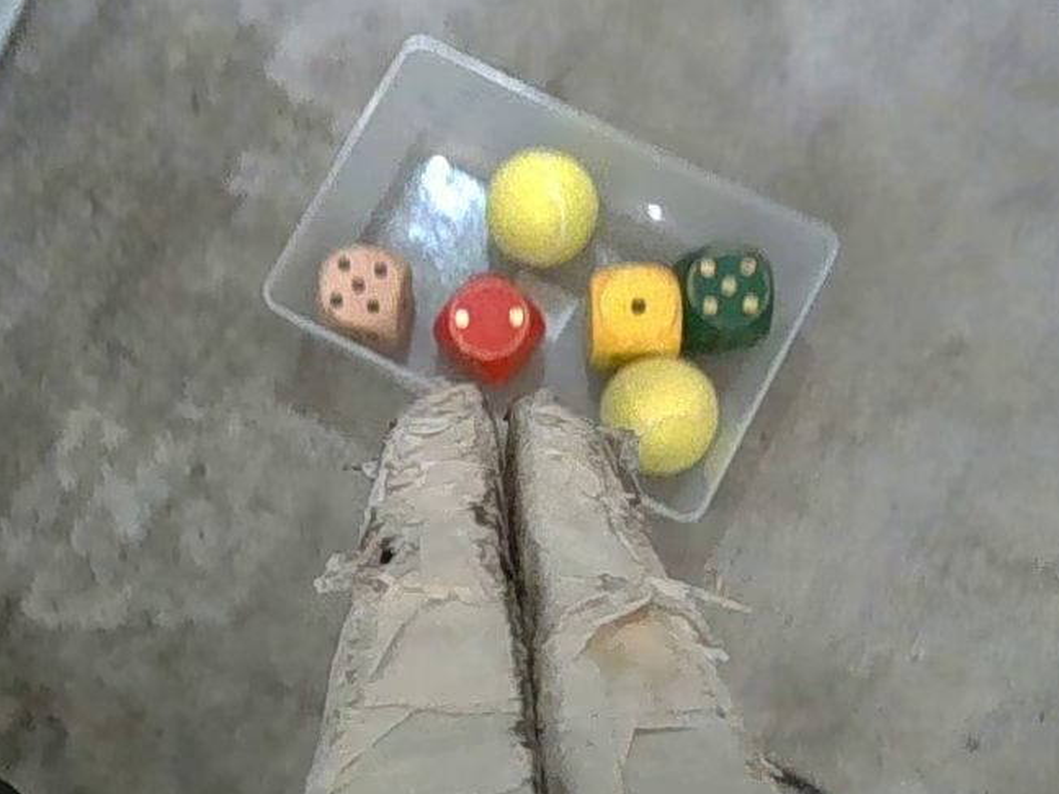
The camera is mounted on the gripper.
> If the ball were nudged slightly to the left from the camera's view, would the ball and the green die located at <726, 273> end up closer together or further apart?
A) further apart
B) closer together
A)
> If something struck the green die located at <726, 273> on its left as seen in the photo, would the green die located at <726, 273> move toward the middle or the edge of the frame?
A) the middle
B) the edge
B)
